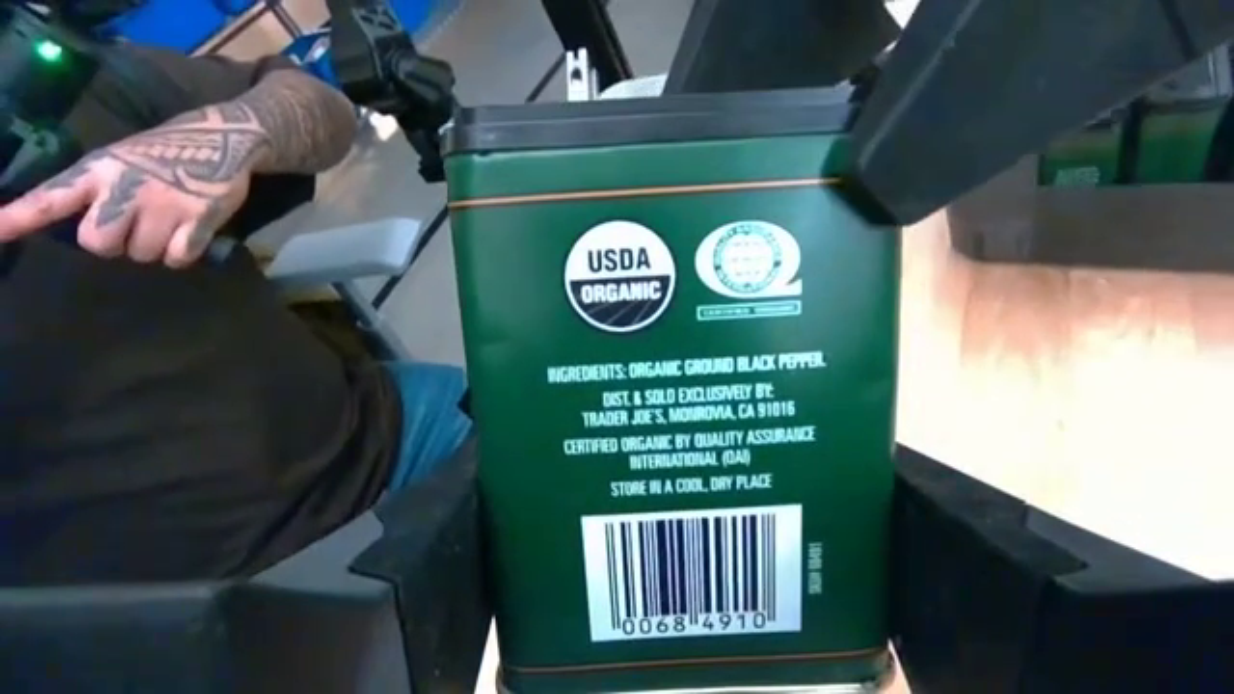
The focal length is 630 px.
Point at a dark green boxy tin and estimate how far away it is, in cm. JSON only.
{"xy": [679, 278], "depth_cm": 7.6}
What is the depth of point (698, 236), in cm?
7.5
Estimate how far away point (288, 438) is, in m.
0.584
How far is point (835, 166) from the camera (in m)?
0.073
